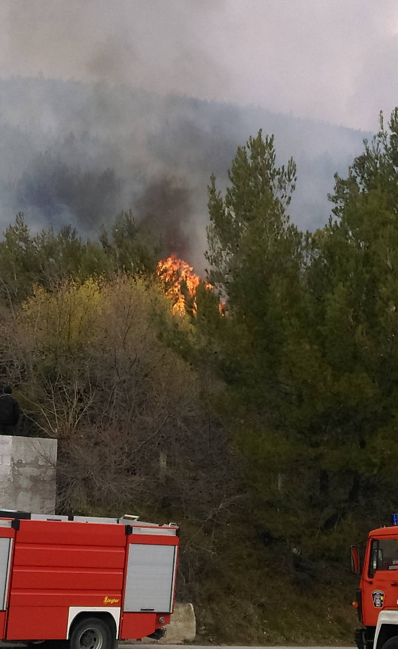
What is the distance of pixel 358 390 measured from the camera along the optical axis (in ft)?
81.8

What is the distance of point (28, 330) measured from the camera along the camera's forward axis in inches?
1305

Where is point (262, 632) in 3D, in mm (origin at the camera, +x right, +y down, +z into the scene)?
(1687, 8178, 25389)

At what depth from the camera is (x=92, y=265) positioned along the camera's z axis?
1729 inches

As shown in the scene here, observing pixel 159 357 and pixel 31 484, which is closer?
pixel 31 484

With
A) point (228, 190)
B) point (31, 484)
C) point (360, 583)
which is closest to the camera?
point (360, 583)

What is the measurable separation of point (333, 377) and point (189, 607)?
6999 millimetres

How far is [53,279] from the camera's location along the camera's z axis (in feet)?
139

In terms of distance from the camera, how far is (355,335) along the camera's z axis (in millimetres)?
25600

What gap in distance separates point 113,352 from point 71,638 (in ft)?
46.3

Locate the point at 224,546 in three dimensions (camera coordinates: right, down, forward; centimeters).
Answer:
(73, 647, 2791)

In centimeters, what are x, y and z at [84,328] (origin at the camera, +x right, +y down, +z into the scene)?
(-394, 14, 3314)

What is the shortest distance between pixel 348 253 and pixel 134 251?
72.1 ft

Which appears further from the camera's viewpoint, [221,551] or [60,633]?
[221,551]

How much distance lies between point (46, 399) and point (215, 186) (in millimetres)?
8644

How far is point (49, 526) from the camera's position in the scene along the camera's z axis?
677 inches

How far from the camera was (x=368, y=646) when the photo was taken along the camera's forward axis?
14943 mm

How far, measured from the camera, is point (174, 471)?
27.9 metres

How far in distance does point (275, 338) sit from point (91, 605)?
11.3 metres

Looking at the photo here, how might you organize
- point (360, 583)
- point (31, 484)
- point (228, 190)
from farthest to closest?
point (228, 190)
point (31, 484)
point (360, 583)

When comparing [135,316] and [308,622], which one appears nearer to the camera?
[308,622]

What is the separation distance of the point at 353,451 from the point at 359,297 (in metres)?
4.26

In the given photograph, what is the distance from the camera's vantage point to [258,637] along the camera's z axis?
82.3ft
